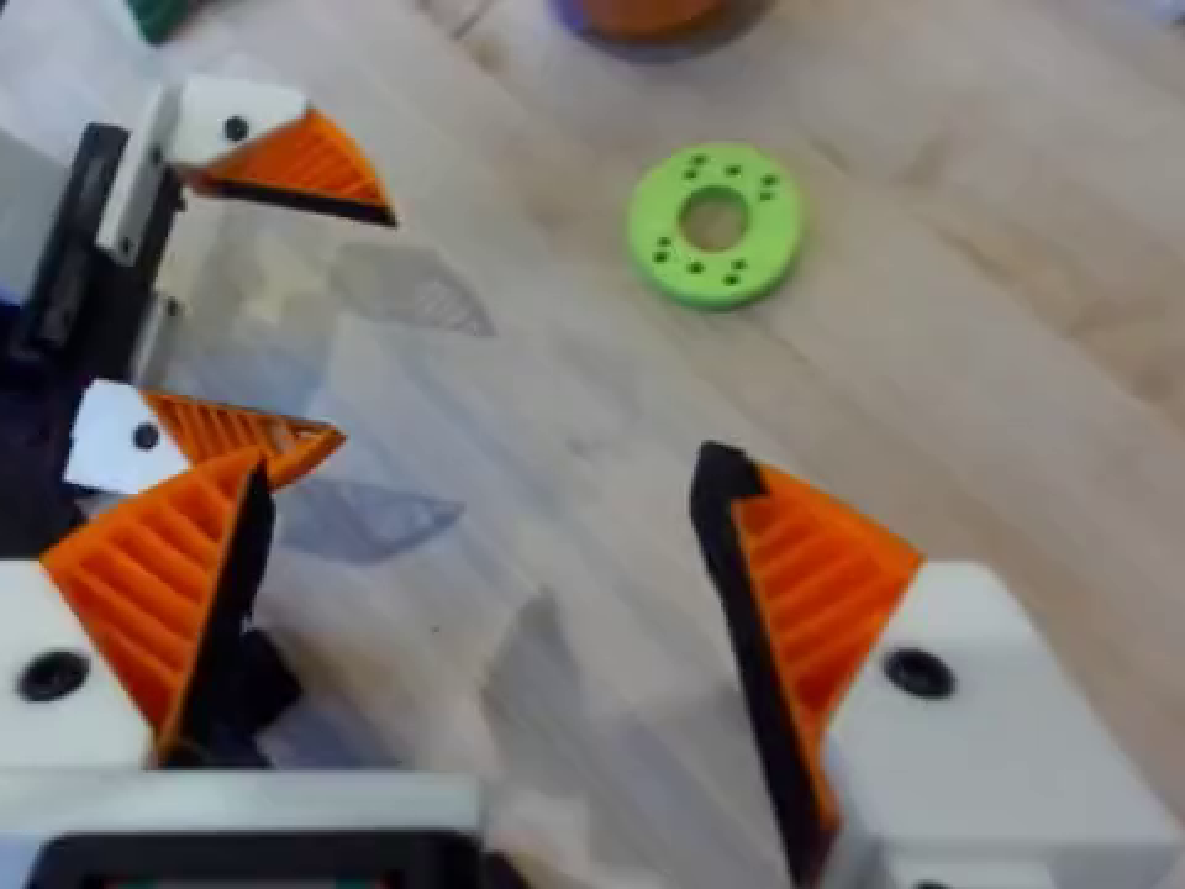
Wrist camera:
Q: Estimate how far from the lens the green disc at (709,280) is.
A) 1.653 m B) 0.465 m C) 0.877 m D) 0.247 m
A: B
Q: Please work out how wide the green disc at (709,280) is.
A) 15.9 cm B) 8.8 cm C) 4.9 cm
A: B
